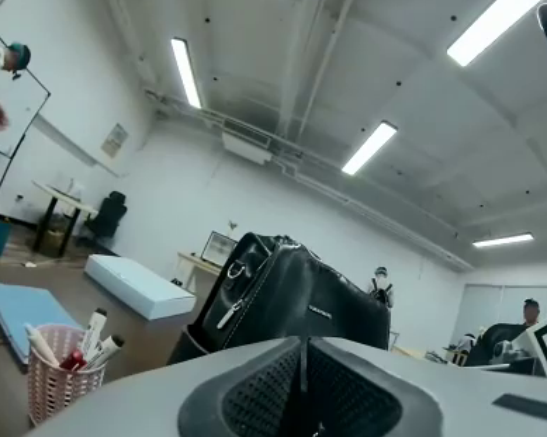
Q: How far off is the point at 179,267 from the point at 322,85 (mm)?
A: 4041 mm
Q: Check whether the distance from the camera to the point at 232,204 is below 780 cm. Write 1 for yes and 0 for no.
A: 1
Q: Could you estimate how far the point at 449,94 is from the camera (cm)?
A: 198.5 cm
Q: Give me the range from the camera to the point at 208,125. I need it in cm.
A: 462.1 cm
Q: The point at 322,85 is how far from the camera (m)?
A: 2.919 m
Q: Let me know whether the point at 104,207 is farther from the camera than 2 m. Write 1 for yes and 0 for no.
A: 1
